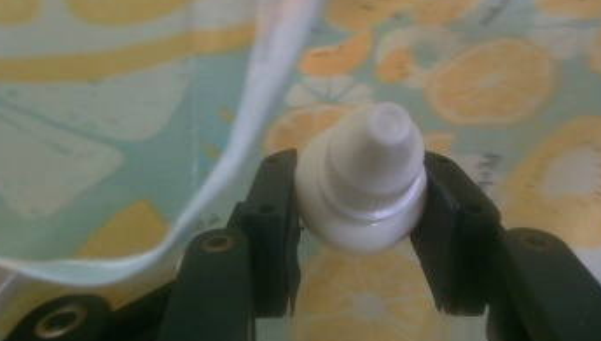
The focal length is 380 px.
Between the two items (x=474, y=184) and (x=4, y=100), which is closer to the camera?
(x=474, y=184)

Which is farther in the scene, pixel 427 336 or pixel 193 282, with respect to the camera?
pixel 427 336

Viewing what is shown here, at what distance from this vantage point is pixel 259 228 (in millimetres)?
72

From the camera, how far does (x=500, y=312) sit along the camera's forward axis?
66 mm

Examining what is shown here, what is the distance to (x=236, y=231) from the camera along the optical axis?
0.072 meters

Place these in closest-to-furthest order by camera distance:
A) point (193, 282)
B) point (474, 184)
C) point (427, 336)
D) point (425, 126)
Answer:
point (193, 282) → point (474, 184) → point (427, 336) → point (425, 126)

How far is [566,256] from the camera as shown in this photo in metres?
0.062

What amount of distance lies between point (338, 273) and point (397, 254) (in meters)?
0.022

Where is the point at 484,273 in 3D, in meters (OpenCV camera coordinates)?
(0.036, 0.020, 0.072)

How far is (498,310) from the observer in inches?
2.63

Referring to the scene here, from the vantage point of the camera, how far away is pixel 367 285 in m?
0.127

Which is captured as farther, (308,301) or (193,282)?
(308,301)

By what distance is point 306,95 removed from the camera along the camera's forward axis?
0.168m

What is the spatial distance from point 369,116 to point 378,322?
7.8 centimetres

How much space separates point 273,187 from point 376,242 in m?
0.025

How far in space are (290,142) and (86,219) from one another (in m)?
0.076

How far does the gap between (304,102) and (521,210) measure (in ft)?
0.309

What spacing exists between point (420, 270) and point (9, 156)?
6.25 inches

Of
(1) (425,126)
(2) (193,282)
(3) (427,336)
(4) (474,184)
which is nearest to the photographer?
(2) (193,282)

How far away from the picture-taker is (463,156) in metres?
0.147

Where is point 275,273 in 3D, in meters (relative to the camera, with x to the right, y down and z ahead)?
(-0.005, 0.020, 0.074)

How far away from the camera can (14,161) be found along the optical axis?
0.148 meters

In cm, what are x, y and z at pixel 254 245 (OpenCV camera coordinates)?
(-0.9, 1.4, 7.3)
